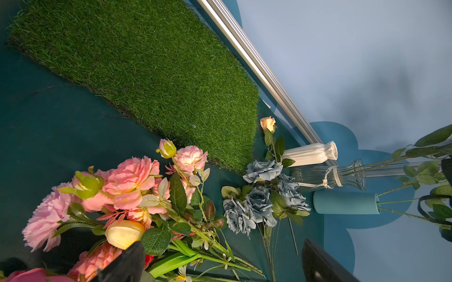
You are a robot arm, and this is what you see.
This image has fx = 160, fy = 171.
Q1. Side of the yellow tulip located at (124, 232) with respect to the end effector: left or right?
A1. Left, no doubt.

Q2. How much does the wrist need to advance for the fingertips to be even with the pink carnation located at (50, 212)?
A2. 64 millimetres or so.

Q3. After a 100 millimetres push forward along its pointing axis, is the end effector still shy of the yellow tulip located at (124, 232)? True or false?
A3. False

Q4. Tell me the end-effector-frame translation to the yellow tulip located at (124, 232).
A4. Shift 122 millimetres left, 85 millimetres down and 71 millimetres forward.

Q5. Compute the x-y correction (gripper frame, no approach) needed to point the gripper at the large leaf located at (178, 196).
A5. In gripper coordinates, pointing the fingers straight at the large leaf located at (178, 196) calls for a shift of 71 millimetres left and 84 millimetres down.

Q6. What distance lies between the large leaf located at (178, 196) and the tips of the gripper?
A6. My estimate: 172 millimetres.

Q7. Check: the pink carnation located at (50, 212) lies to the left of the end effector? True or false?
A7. True

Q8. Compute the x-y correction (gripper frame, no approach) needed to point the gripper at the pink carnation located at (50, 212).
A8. Go 188 millimetres left and 44 millimetres down.

